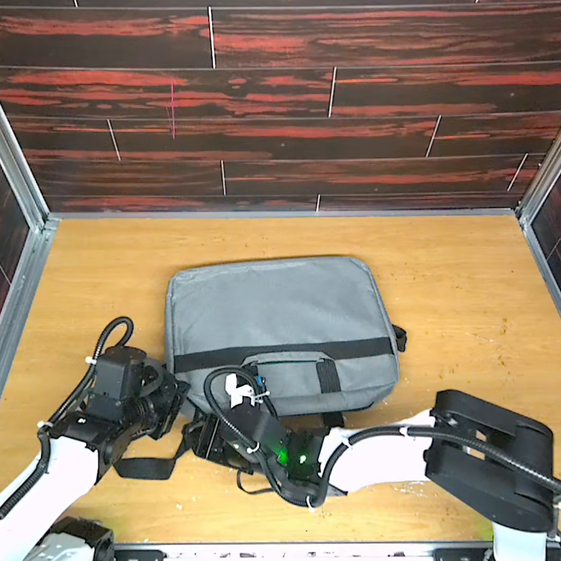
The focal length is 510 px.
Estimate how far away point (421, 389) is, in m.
0.94
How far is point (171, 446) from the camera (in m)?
0.87
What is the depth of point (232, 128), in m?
1.05
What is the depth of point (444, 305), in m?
1.07
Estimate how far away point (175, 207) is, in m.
1.24
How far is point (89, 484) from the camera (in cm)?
59.0
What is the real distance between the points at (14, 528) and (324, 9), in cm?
85.2
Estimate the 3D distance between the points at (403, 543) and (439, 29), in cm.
85.9
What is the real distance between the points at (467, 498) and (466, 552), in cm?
38.7
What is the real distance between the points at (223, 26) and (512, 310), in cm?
80.3
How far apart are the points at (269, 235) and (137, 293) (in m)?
0.33
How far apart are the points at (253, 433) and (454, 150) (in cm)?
78.1
